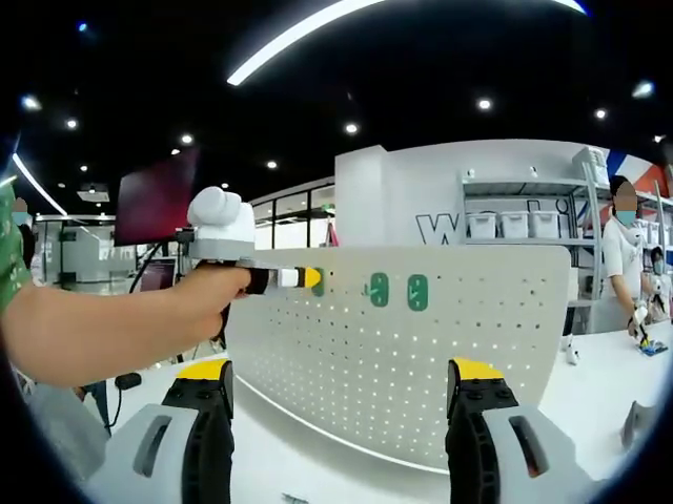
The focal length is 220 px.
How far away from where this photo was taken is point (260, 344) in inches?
17.73

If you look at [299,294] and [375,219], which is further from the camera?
[375,219]

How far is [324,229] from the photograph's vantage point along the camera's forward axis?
4.009 m

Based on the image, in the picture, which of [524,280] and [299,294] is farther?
[299,294]

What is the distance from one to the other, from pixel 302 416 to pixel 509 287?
44.8cm

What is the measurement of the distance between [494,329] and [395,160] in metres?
2.955

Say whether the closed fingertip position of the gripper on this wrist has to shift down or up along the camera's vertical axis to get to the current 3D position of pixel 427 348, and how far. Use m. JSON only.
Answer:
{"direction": "down", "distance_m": 0.054}

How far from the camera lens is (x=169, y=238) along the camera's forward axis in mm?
631

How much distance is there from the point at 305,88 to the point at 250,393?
2996 millimetres

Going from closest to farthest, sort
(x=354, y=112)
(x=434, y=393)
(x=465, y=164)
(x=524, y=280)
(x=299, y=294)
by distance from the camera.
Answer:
(x=524, y=280), (x=434, y=393), (x=299, y=294), (x=465, y=164), (x=354, y=112)

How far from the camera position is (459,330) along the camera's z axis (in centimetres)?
22.4

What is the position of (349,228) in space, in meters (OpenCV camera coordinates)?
(0.128, -0.409, 2.850)

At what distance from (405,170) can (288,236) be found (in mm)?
2763

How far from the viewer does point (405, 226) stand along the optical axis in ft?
8.800

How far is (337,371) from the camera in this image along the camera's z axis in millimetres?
328

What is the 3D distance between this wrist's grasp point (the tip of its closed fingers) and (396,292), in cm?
15.5

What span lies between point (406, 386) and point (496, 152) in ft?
9.459

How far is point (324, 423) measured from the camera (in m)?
0.350

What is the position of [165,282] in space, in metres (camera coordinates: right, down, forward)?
(-0.727, 0.096, 0.717)

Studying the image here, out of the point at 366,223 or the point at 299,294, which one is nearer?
the point at 299,294

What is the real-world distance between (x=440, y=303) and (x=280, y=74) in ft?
9.226

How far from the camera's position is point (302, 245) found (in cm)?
428.5

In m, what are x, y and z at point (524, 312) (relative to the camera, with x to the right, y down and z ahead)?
(0.204, 0.058, 0.178)

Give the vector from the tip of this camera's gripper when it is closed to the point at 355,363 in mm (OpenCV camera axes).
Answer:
(13, 100, 179)

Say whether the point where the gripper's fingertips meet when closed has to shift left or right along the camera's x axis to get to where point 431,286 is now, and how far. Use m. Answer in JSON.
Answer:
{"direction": "right", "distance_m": 0.096}

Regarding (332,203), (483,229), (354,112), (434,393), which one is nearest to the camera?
(434,393)

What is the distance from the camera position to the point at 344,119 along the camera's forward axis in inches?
110.64
